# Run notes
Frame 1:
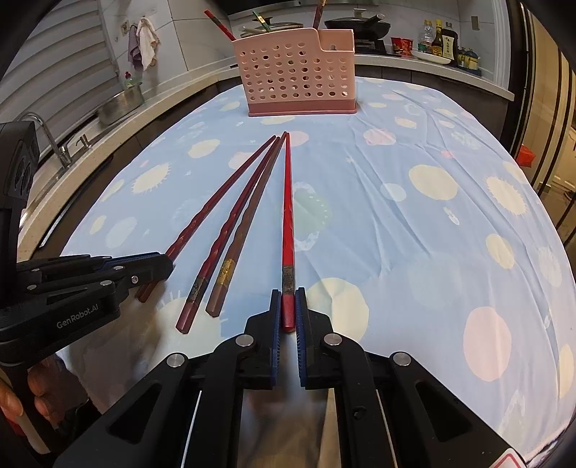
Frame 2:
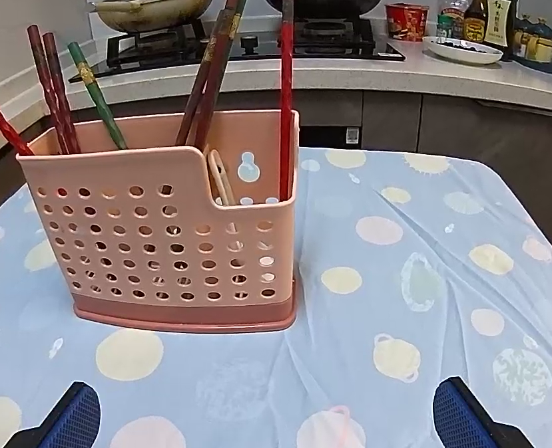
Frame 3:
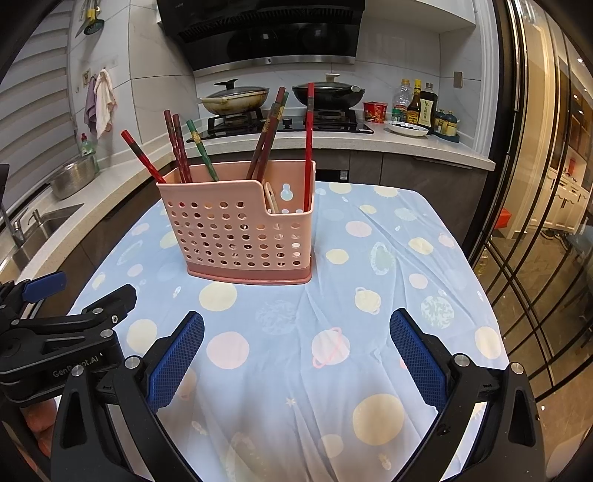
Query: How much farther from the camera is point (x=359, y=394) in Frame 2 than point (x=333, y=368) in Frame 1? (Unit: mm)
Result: 176
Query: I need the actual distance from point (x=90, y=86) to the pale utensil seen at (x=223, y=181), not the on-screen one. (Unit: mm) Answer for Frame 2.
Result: 121
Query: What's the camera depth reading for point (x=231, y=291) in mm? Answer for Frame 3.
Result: 291
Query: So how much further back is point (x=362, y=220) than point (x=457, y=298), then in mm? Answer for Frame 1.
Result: 50
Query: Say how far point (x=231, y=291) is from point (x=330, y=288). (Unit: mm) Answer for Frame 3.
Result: 130
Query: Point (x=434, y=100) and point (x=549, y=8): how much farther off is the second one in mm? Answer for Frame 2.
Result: 148
